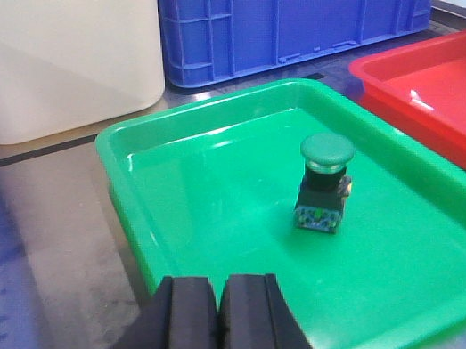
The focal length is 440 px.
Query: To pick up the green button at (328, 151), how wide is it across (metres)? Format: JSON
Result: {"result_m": 0.035}
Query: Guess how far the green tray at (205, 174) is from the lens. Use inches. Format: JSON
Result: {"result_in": 16.6}
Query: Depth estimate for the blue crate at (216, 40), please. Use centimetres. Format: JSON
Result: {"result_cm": 53.9}
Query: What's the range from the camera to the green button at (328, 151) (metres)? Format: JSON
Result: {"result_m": 0.306}
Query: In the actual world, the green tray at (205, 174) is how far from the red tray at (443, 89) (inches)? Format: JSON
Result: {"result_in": 12.2}
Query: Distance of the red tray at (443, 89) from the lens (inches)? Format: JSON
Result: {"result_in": 20.4}
